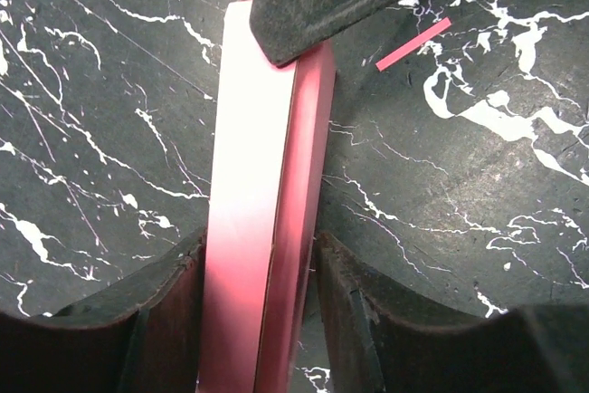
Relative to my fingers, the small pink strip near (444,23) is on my right.
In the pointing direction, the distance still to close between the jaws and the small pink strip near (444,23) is 82 millimetres.
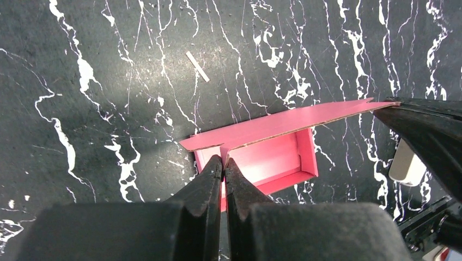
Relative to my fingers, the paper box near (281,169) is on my right.
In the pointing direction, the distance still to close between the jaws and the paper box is 65 millimetres.
